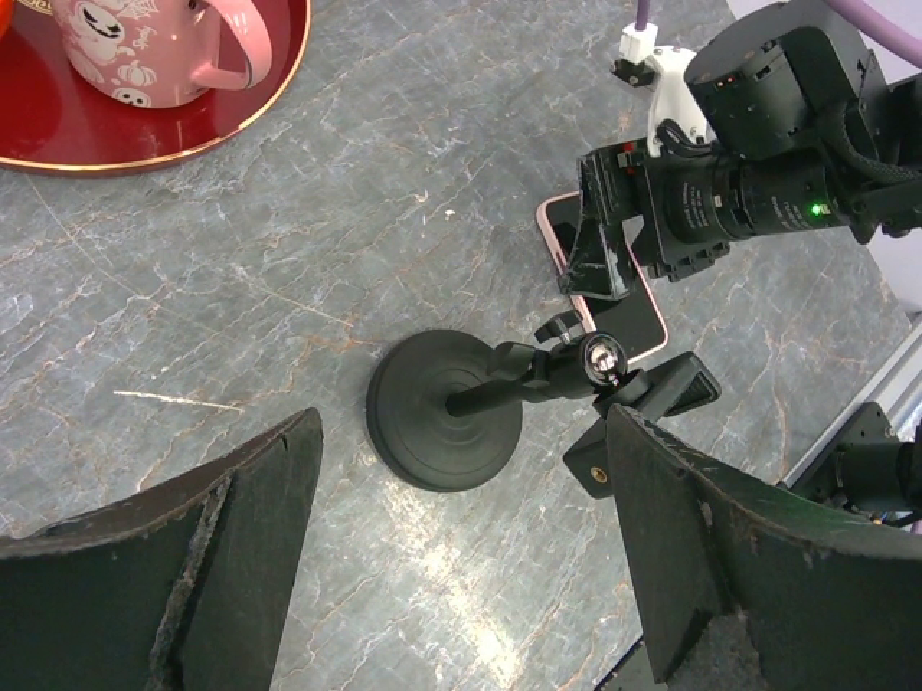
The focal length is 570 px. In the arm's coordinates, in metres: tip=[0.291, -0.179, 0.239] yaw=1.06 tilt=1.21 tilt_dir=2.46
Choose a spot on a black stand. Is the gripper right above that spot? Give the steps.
Black stand: pixel (448, 421)
Where the gripper would land: (322, 476)
Gap right in the picture ≈ 0.077 m
Gap up in the picture ≈ 0.036 m
Picture right, in the arm's axes = (cos(yaw), sin(yaw)) = (cos(1.06), sin(1.06)) = (0.489, 0.872)
Picture up, in the arm's axes = (-sin(yaw), cos(yaw)) = (-0.872, 0.489)
Move = gap right · picture right + gap up · picture up = 0.077 · (0.489, 0.872) + 0.036 · (-0.872, 0.489) = (0.006, 0.085) m
Goal = tip + move = (0.291, -0.179) + (0.006, 0.085) = (0.297, -0.094) m
Distance to move = √(0.006² + 0.085²) = 0.085 m
Lined up (within 0.02 m)? 0.085 ≥ 0.02, so no
